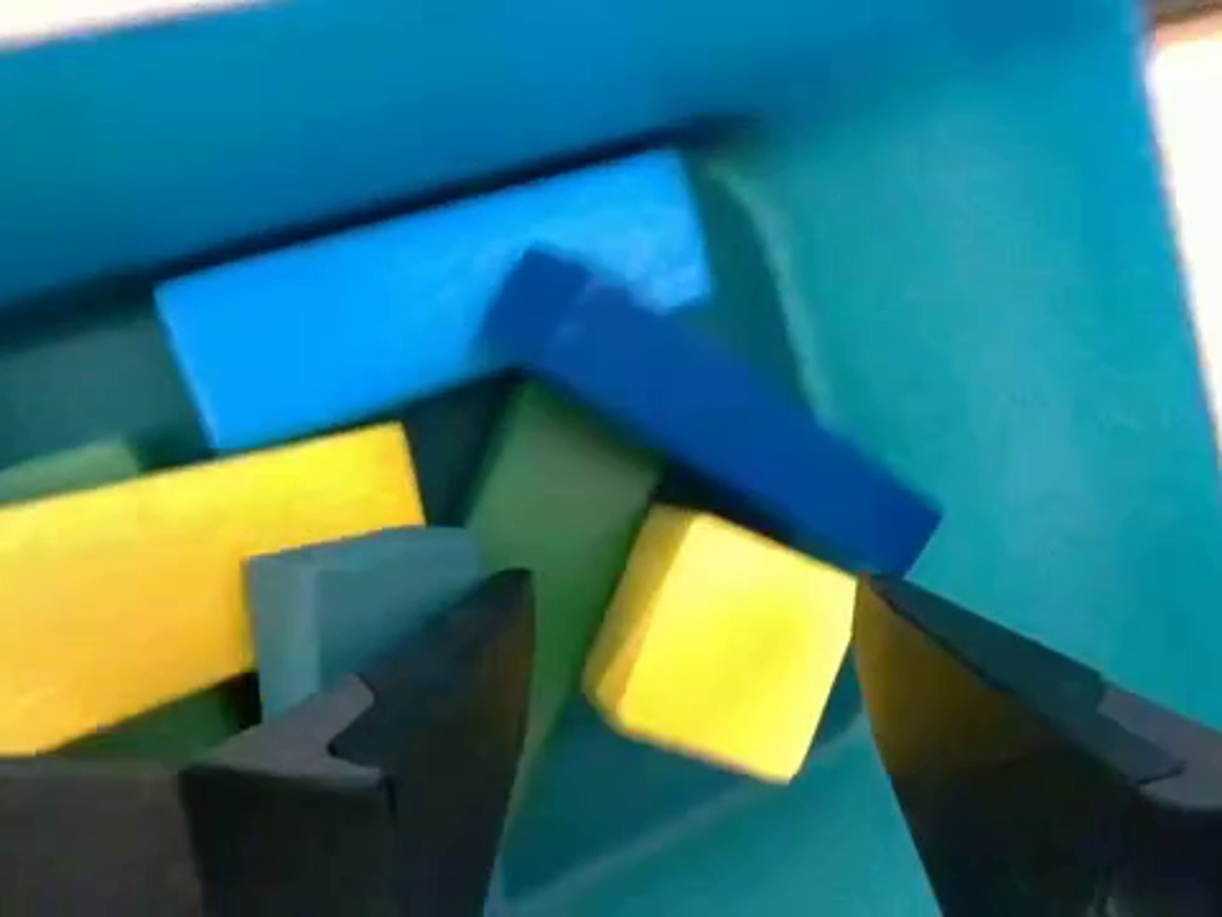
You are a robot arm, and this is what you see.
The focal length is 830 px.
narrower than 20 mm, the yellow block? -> No
